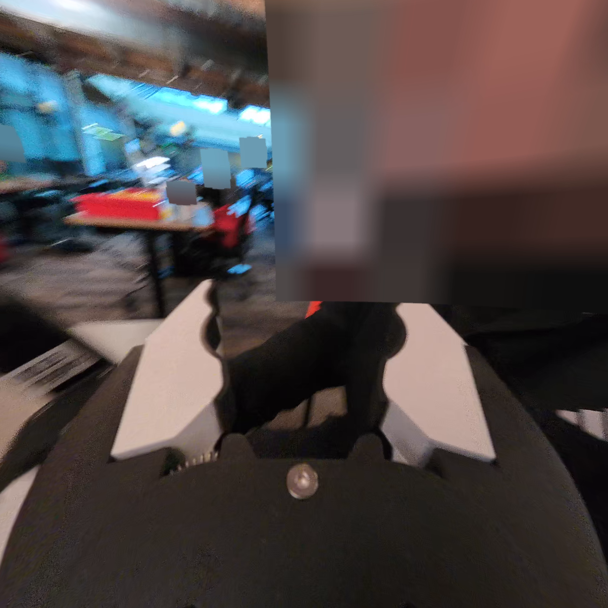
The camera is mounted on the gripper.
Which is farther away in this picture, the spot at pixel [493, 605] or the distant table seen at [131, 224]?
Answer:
The distant table seen at [131, 224].
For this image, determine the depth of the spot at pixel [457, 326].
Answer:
Roughly 23.8 centimeters.
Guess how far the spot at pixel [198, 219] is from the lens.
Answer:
Roughly 184.2 centimeters.
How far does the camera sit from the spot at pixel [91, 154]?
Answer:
Roughly 494.3 centimeters.
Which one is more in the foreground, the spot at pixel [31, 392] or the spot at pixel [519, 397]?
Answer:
The spot at pixel [31, 392].
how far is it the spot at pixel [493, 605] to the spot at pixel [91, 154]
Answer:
Roughly 706.9 centimeters.
